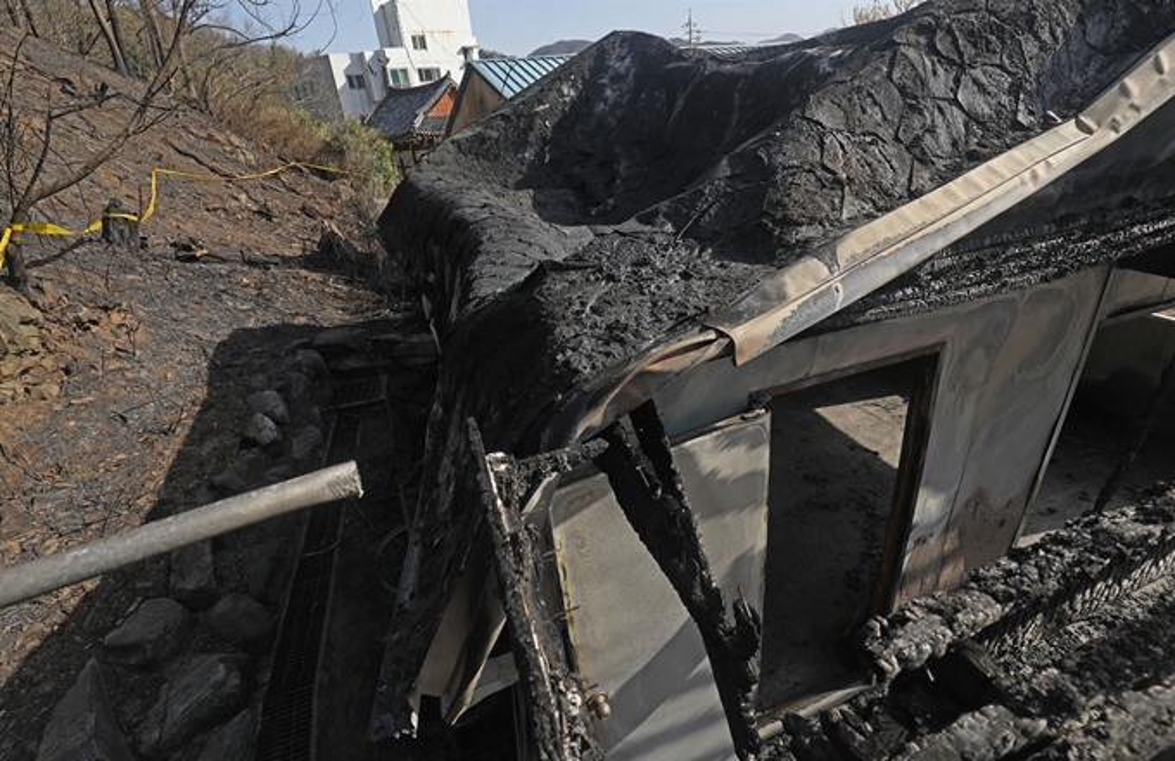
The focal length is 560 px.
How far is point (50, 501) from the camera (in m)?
5.711
